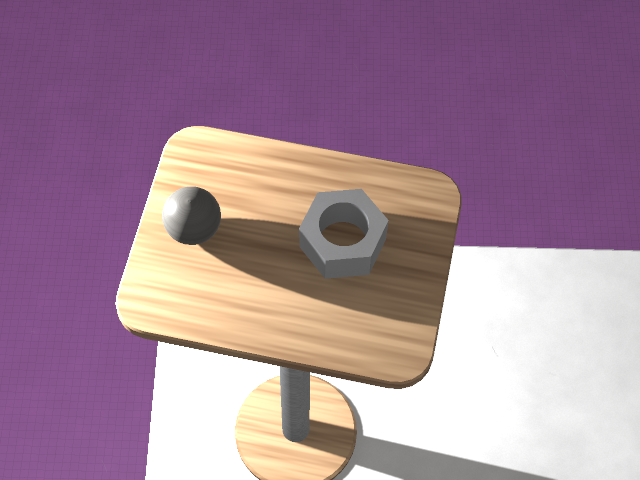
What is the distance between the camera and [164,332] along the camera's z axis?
60.0cm

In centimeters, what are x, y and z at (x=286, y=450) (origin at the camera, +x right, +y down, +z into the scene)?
(-2.3, 14.8, 86.1)

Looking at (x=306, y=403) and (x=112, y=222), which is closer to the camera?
(x=306, y=403)

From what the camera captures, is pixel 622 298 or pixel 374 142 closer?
pixel 622 298

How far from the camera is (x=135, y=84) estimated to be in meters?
1.948

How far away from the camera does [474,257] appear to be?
0.943m

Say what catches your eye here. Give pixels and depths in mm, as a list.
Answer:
- ball [191,215]: 599 mm

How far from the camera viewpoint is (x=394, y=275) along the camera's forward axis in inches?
24.25

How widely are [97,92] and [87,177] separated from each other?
15.6 centimetres

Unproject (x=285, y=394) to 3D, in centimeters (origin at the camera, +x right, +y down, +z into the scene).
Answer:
(-2.2, 9.9, 78.7)

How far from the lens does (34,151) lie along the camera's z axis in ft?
6.193

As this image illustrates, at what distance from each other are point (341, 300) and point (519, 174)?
1.310m

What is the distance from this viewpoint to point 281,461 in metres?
0.857

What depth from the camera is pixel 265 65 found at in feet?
6.459

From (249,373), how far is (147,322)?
11.85 inches

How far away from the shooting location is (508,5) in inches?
79.97

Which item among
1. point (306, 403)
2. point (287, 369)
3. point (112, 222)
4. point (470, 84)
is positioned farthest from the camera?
point (470, 84)

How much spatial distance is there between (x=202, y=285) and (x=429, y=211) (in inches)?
4.84
